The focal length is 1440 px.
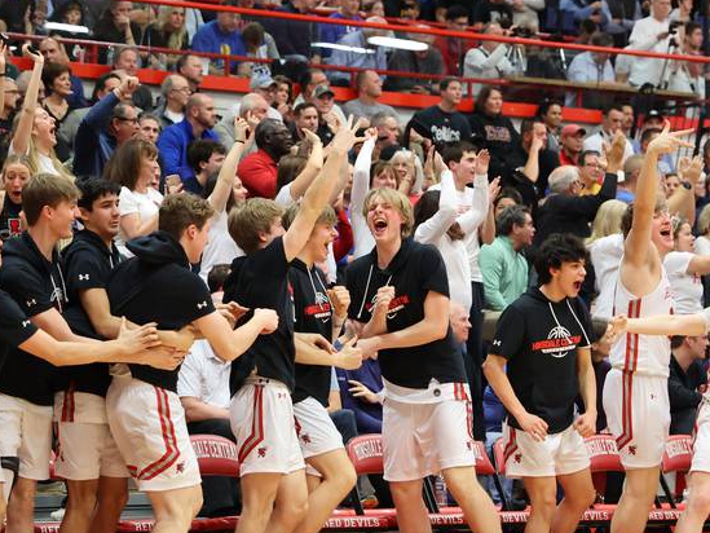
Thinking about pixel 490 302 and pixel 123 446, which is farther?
pixel 490 302

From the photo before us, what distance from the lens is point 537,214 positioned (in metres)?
12.7

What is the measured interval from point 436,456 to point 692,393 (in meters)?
3.08

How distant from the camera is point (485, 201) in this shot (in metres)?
10.4

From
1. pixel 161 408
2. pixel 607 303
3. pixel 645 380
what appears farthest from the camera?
pixel 607 303

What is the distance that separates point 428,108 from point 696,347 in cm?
384

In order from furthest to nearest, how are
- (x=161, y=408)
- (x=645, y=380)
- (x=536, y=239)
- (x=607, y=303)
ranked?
(x=536, y=239) > (x=607, y=303) > (x=645, y=380) > (x=161, y=408)

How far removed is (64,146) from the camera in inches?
432

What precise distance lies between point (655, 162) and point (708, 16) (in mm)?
12132

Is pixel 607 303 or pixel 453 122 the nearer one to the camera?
pixel 607 303

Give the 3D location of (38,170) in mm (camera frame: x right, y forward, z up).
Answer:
(-2080, 9478, 632)

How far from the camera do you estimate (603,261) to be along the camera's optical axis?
1039 centimetres

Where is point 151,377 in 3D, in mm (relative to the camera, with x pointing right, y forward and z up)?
(-946, 6713, -515)

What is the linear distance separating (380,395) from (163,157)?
9.52 ft

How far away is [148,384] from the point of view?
22.0ft

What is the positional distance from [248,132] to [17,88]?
5.74 feet

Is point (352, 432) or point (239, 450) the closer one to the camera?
point (239, 450)

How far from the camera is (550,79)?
46.8 feet

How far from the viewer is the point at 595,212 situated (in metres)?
11.8

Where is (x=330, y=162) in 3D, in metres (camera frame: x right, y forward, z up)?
(-0.12, 7.14, 0.51)

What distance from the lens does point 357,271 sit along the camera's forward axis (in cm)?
814

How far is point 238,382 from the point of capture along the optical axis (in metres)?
7.34

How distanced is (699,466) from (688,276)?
291 cm
